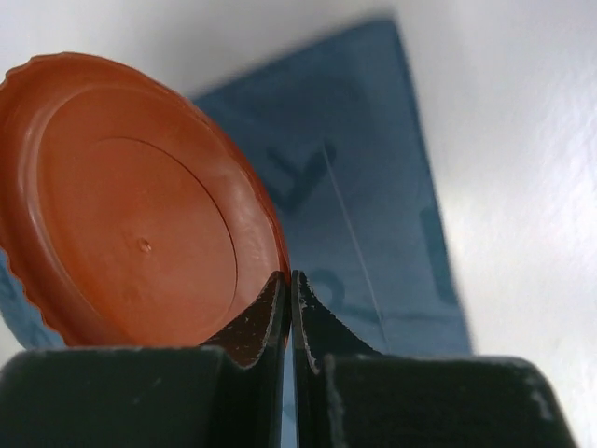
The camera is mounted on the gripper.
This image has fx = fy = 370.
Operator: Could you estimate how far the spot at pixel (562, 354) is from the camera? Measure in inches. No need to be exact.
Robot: 8 inches
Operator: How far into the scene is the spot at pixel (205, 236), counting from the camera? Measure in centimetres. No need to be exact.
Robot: 17 centimetres
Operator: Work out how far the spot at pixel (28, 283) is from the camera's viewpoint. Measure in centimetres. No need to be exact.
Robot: 20 centimetres
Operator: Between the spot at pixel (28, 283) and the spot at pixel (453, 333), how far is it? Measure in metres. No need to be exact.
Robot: 0.25 metres
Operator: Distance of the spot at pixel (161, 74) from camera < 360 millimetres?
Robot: Yes
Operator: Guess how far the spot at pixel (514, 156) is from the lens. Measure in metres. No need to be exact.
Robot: 0.17 metres
